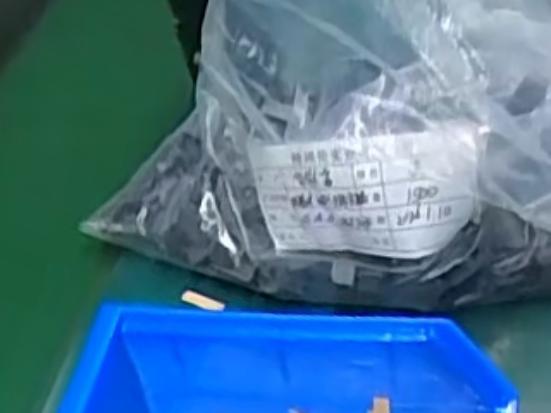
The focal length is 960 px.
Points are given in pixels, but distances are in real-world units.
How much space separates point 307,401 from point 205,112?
0.182 meters

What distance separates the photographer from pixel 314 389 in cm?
32.9

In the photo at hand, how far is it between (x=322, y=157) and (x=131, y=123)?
0.811 ft

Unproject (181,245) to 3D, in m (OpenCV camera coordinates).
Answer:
(-0.041, 0.018, 0.445)

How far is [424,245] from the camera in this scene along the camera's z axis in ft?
1.237

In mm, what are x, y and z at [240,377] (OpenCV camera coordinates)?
(-12, 59, 335)

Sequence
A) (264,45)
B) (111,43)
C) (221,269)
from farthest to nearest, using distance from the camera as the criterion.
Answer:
(111,43) > (221,269) > (264,45)

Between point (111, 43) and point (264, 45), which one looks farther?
point (111, 43)

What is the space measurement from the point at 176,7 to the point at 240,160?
0.429 ft

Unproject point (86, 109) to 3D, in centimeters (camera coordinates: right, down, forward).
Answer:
(-11.2, -5.8, 61.0)

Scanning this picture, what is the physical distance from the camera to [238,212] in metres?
0.437

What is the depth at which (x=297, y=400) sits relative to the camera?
0.334 metres

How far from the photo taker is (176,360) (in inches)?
13.21

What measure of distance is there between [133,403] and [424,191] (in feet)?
0.443

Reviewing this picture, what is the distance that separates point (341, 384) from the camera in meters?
0.325

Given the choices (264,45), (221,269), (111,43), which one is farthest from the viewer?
(111,43)

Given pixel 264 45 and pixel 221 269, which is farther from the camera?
pixel 221 269

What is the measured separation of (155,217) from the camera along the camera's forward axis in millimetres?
459

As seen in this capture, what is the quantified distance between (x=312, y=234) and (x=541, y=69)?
0.117 m

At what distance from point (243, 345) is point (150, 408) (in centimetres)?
5.8

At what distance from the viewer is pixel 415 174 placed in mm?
367

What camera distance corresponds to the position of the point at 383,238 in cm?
38.5
